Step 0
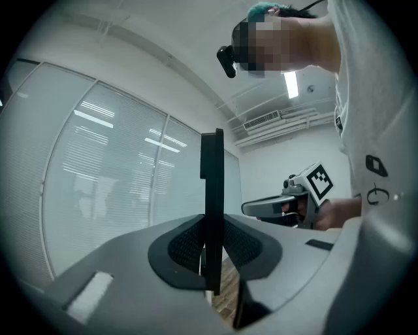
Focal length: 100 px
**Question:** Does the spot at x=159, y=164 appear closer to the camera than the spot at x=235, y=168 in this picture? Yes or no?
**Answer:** Yes.

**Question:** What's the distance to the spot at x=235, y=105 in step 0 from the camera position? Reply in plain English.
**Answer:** Looking through the camera, the spot at x=235, y=105 in step 0 is about 6.9 feet away.

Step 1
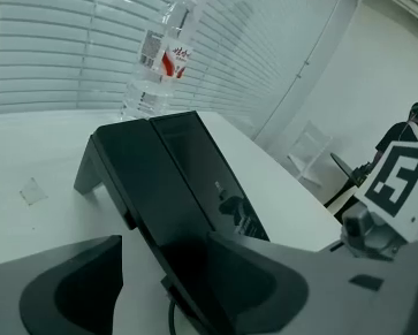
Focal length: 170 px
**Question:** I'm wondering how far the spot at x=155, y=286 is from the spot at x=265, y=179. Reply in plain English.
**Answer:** Between the spot at x=265, y=179 and the spot at x=155, y=286, the distance is 1.1 feet.

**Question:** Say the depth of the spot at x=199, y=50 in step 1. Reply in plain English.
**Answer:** The picture puts the spot at x=199, y=50 in step 1 at a depth of 1.3 feet.

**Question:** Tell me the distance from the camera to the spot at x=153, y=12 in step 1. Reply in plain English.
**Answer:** From where the picture was taken, the spot at x=153, y=12 in step 1 is about 0.8 feet away.

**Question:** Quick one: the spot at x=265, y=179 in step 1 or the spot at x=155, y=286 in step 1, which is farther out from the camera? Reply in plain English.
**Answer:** Between the spot at x=155, y=286 in step 1 and the spot at x=265, y=179 in step 1, the more distant from the lens is the spot at x=265, y=179 in step 1.

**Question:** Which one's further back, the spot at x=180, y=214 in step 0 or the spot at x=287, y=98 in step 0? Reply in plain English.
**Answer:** In terms of distance to the camera, between the spot at x=180, y=214 in step 0 and the spot at x=287, y=98 in step 0 the larger belongs to the spot at x=287, y=98 in step 0.

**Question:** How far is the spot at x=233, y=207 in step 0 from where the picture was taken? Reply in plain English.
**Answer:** The picture puts the spot at x=233, y=207 in step 0 at a depth of 6.7 feet.

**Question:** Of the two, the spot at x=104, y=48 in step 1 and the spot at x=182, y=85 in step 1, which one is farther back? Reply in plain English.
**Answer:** Between the spot at x=104, y=48 in step 1 and the spot at x=182, y=85 in step 1, the one lying at greater depth is the spot at x=182, y=85 in step 1.

